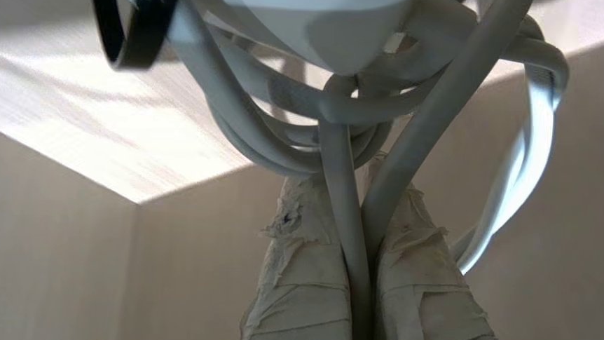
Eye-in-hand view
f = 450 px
Q: Is the distance from the camera to the spot at (111, 249) smaller than the distance from the camera to the spot at (12, 172)? (yes/no)
A: no
Q: Quick one: depth of the spot at (121, 317)? No need to be exact.
A: 226 millimeters
Q: How far away does the spot at (59, 203) sit from the point where this was shot? No need to be exact.
A: 216 millimeters
Q: how far away is the spot at (133, 263) from the spot at (59, 203)
No need to be exact.
A: 48 millimeters
Q: How far does the spot at (133, 263) lie from the point of view of this shot? No need to be exact.
A: 239 millimeters
Q: How far into the scene is the spot at (108, 219), counting from the camera? No need to be exact.
A: 237 millimeters
Q: How far is the spot at (155, 262) from me, looking through this camera? No need to be exact.
A: 238 millimeters
